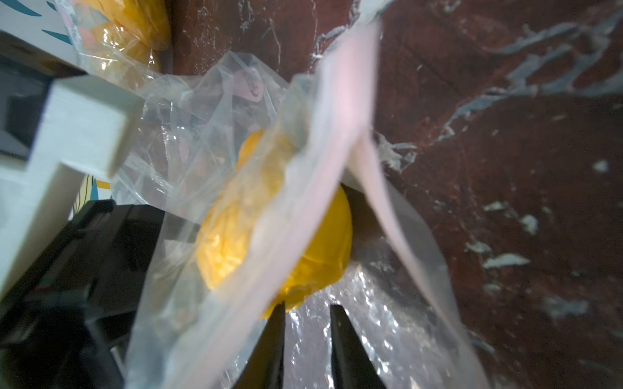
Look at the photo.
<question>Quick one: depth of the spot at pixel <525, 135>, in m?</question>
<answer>approx. 0.071 metres</answer>
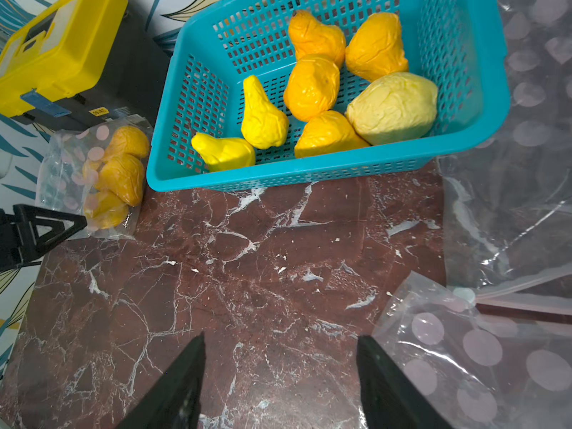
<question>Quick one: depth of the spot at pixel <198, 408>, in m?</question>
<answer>approx. 0.089 metres</answer>
